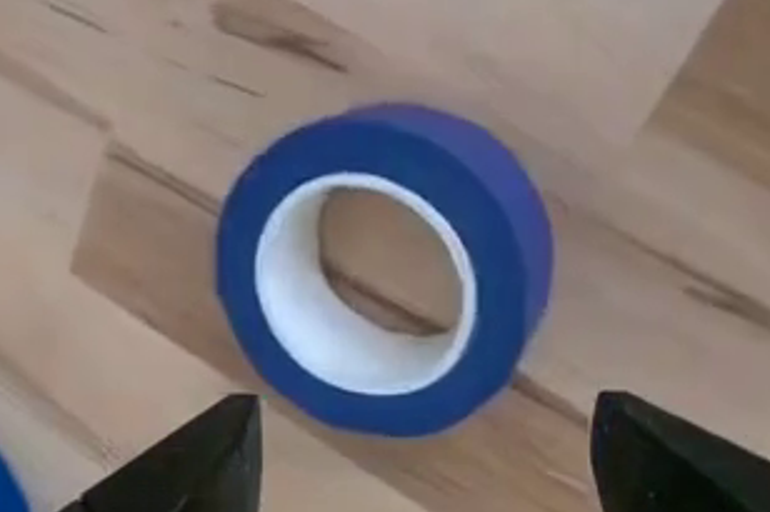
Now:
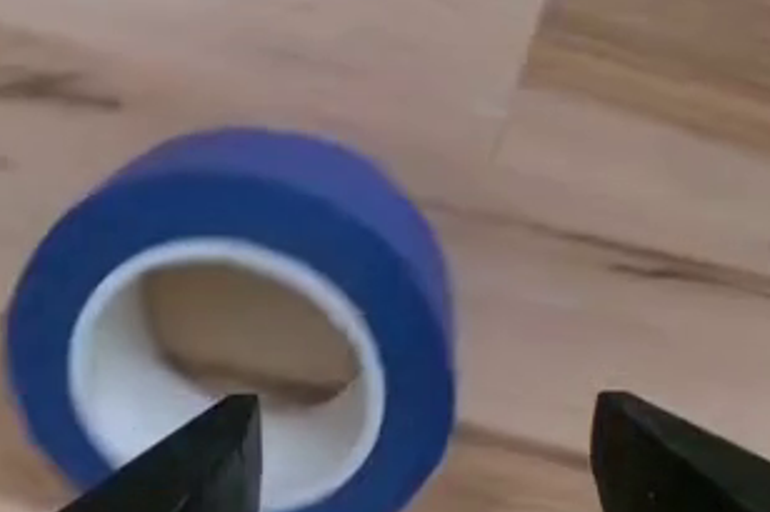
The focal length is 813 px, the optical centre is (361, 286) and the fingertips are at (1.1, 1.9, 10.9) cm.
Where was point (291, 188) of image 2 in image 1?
[449, 156]
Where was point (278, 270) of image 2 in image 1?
[425, 217]
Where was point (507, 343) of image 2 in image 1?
[584, 326]
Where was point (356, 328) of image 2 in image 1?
[467, 282]
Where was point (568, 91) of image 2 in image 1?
[685, 140]
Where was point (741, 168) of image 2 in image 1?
out of view
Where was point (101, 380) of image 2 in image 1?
[270, 268]
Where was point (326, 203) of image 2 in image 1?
[473, 178]
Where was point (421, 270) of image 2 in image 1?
[529, 250]
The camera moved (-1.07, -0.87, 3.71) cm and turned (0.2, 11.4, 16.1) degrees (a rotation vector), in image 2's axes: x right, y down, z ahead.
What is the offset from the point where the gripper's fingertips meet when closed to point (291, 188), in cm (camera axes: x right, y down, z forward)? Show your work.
In image 1: (449, 156)
Lens distortion: small
Corrected for the turn = (449, 156) rotated by (-0.2, -11.4, -16.1) degrees = (250, 162)
Disparity in x = 250 - 291 = -41 px
Pixels from centre = 250 - 361 = -111 px
Depth = (focal length · move right - pixels from centre · move ahead) / disparity = (813 · (-1.07) - (-111) · 3.71) / (-41) = (-869.91 - (-411.81)) / (-41) = -458.1 / (-41) = 11.2 cm
Right of the camera = (x - centre x) · depth / focal length = (291 - 361) · 11.2 / 813 = -1.0 cm
Down from the camera = (y - centre y) · depth / focal length = (188 - 286) · 11.2 / 813 = -1.4 cm
Offset = (right, down, depth) - fingertips = (-1.0, -1.4, 11.2) - (1.1, 1.9, 10.9) = (-2.1, -3.3, 0.3) cm
If I closed now, would that point be between the fingertips? no
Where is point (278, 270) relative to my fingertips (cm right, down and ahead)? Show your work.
In image 1: (425, 217)
Lens distortion: small
Corrected for the turn = (425, 217) rotated by (-0.2, -11.4, -16.1) degrees = (243, 227)
Disparity in y = 227 - 270 = -43 px
Pixels from centre = 227 - 286 = -59 px
Depth = (focal length · move down - pixels from centre · move ahead) / disparity = (813 · (-0.87) - (-59) · 3.71) / (-43) = (-707.31 - (-218.89)) / (-43) = -488.42 / (-43) = 11.4 cm
Right of the camera = (x - centre x) · depth / focal length = (278 - 361) · 11.4 / 813 = -1.2 cm
Down from the camera = (y - centre y) · depth / focal length = (270 - 286) · 11.4 / 813 = -0.2 cm
Offset = (right, down, depth) - fingertips = (-1.2, -0.2, 11.4) - (1.1, 1.9, 10.9) = (-2.3, -2.1, 0.5) cm
If I closed now, would that point be between the fingertips? maybe
